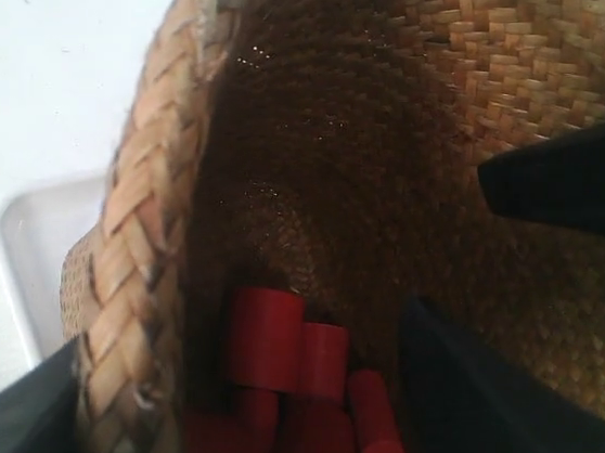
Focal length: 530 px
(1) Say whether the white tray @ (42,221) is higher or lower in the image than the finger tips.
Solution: The white tray @ (42,221) is higher in the image.
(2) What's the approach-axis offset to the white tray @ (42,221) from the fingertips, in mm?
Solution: I'd say 211 mm.
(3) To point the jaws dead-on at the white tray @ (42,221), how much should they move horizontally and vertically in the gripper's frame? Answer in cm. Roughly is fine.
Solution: Go 14 cm left and 6 cm down.
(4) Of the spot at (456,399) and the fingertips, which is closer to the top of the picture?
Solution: The fingertips are nearer the top of the picture than the spot at (456,399).
